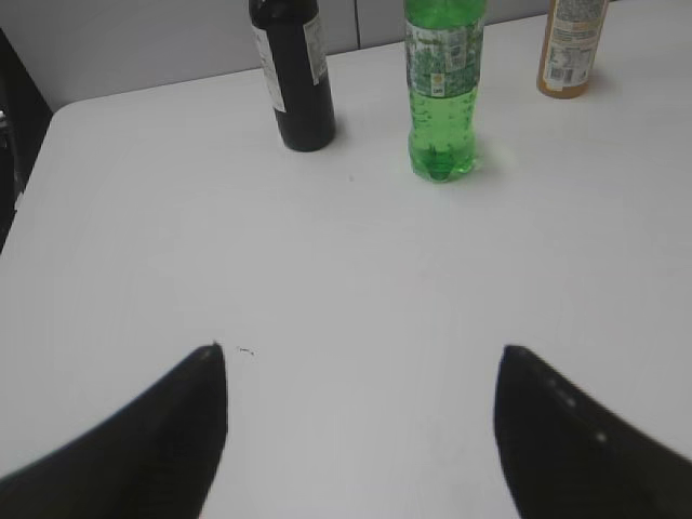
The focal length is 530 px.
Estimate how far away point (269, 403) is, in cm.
36.5
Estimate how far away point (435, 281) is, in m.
0.420
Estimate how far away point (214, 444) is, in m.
0.110
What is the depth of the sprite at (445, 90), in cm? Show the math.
Physical span: about 5.5 cm
Endpoints: (408, 90), (477, 90)
Span in pixels = 477 - 408 = 69 px
Depth = focal length * physical span / span in pixels = 530 * 5.5 / 69 = 42.2 cm
